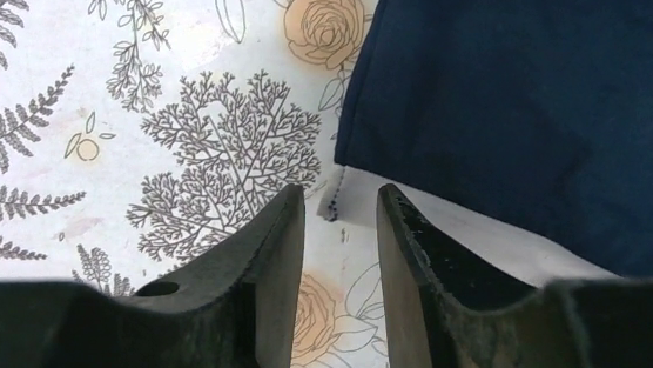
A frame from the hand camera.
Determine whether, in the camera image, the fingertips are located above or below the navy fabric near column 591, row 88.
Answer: The fingertips appear below the navy fabric near column 591, row 88 in the camera image.
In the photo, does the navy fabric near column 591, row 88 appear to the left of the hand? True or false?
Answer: false
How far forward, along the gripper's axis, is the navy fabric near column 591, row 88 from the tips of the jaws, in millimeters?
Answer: Looks like 38 mm.
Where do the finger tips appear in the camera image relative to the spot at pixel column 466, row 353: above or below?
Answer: In the camera image, the finger tips are above the spot at pixel column 466, row 353.
